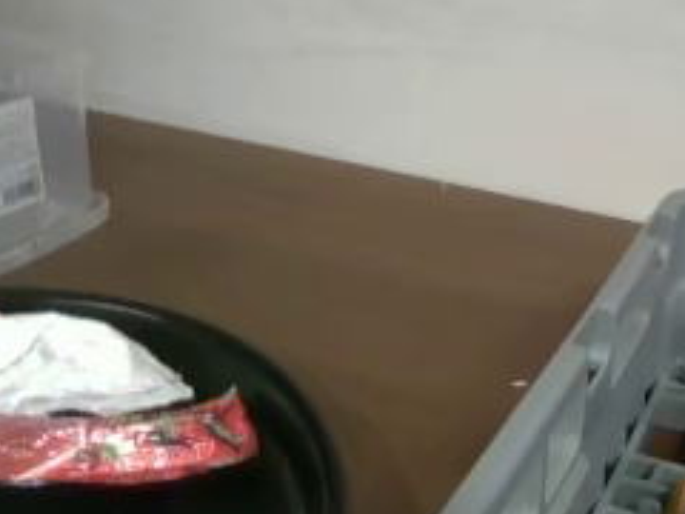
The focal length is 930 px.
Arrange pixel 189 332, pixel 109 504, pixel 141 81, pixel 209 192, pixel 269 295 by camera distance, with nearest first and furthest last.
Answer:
pixel 109 504
pixel 189 332
pixel 269 295
pixel 209 192
pixel 141 81

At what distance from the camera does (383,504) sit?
376 mm

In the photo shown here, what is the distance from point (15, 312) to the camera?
0.487 meters

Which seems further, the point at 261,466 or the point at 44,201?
the point at 44,201

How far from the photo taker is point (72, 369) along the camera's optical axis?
1.432 feet

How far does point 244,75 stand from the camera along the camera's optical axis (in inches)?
29.71

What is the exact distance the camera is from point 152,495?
385mm

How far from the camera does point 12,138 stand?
22.00 inches

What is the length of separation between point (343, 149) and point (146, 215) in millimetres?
162

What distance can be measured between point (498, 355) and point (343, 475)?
140 mm

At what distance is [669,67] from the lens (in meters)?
0.575

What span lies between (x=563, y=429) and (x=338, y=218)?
37.9 cm

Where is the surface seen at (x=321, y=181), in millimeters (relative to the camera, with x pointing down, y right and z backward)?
(-54, -12, -698)

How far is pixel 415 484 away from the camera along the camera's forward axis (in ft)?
1.265

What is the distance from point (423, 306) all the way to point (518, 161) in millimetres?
183

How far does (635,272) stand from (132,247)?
1.164 ft

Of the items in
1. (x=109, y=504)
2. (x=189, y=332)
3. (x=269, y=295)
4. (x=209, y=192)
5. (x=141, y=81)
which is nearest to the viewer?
(x=109, y=504)

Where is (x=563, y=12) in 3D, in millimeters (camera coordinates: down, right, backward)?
(-160, 145, -600)

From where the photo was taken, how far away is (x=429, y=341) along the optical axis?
49.1cm

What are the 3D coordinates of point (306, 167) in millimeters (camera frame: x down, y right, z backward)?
(-67, -22, -723)

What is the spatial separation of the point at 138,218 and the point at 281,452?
0.937ft

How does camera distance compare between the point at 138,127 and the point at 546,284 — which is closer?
the point at 546,284

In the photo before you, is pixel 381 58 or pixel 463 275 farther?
pixel 381 58
